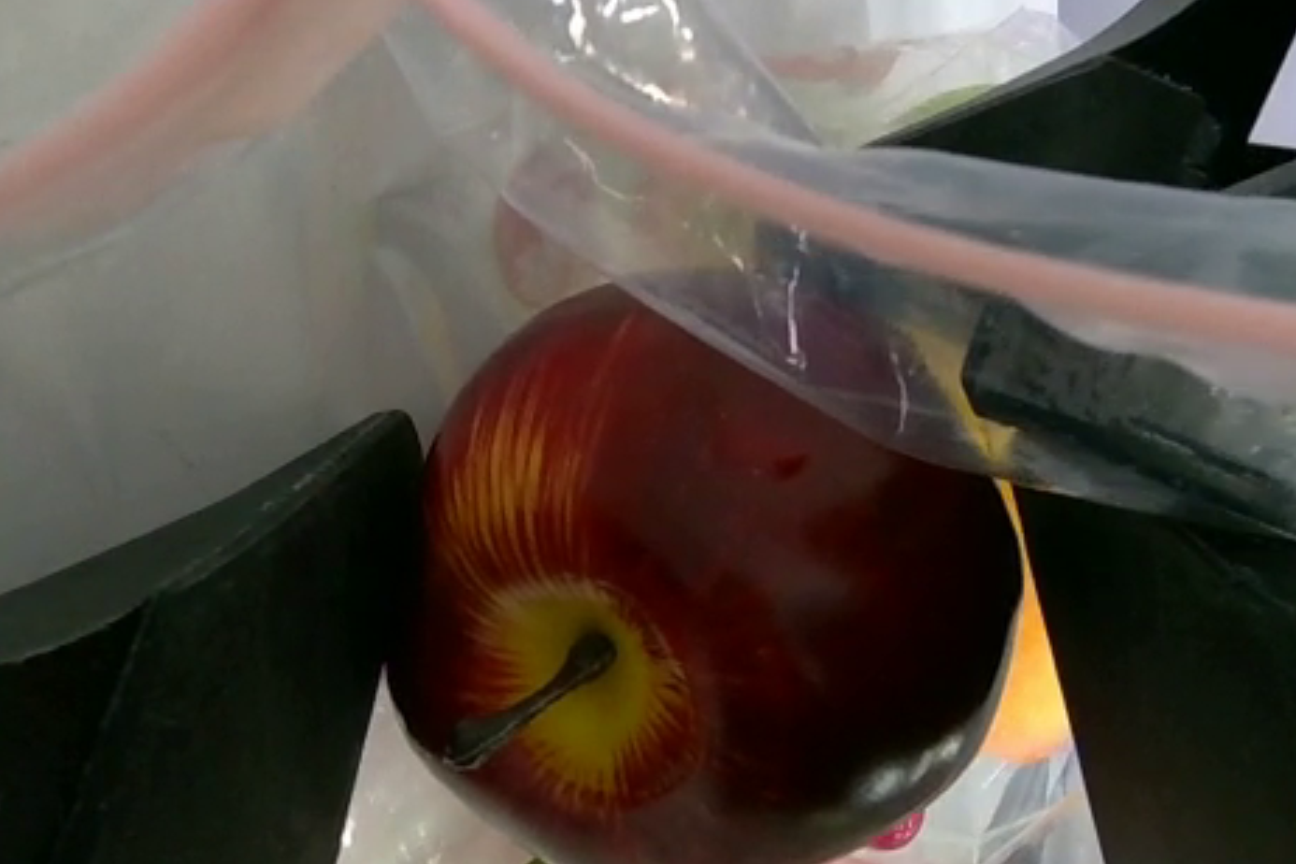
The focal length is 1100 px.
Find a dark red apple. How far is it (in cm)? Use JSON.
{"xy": [733, 663], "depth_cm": 11.2}
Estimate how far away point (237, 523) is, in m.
0.103
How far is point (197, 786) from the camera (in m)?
0.088
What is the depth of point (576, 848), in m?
0.121
